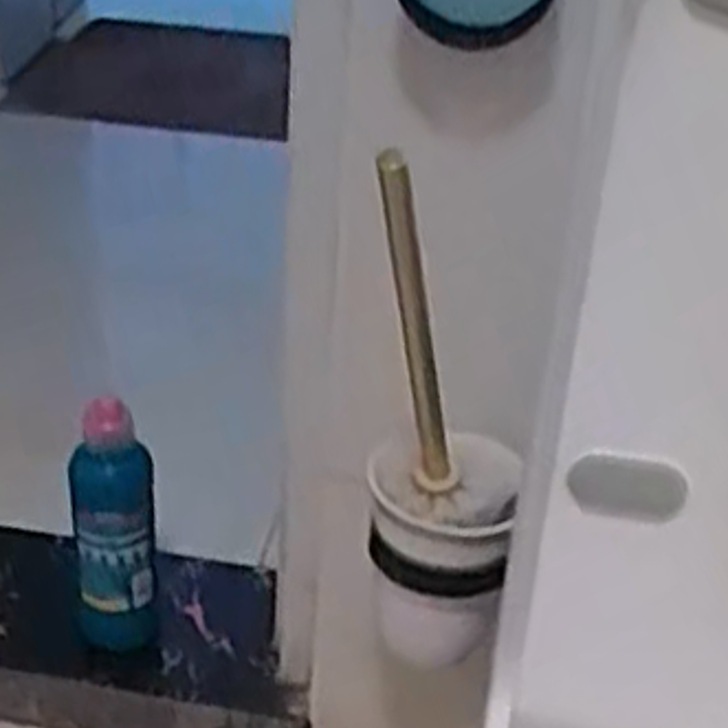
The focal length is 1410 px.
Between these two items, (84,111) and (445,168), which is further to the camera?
(84,111)

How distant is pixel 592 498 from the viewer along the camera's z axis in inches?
20.18

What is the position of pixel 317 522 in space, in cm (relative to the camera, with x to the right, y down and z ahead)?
(-3.5, 12.0, 106.2)

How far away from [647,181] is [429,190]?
17.15 inches

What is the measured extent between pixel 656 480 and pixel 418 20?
0.43m

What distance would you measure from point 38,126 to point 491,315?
113.0 cm

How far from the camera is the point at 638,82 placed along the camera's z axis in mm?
474

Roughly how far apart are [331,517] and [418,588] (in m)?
0.18

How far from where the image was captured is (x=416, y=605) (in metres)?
0.88

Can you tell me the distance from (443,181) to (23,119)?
1154 mm

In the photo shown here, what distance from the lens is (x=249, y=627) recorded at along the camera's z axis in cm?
124.2

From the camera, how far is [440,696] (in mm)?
1083

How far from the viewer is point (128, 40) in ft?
6.20

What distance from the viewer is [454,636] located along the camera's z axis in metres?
0.87

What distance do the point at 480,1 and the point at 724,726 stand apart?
0.43m

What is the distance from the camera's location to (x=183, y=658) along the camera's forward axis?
112.6 centimetres

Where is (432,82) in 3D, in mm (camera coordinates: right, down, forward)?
(41, -174, 896)

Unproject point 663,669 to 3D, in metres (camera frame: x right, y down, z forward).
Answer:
(0.119, 0.122, 0.569)

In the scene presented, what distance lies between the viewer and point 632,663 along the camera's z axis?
1.861 ft

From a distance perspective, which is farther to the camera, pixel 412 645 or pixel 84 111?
pixel 84 111
